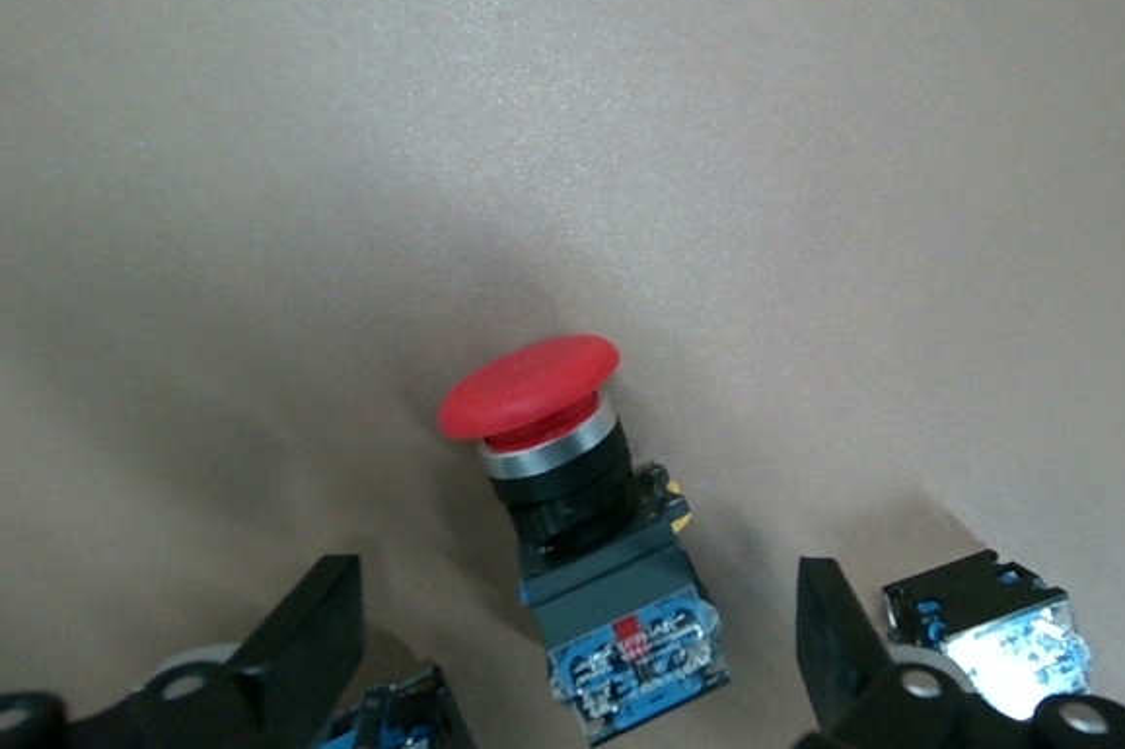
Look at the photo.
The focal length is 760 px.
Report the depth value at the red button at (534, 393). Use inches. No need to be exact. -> 6 inches
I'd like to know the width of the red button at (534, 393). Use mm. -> 37 millimeters
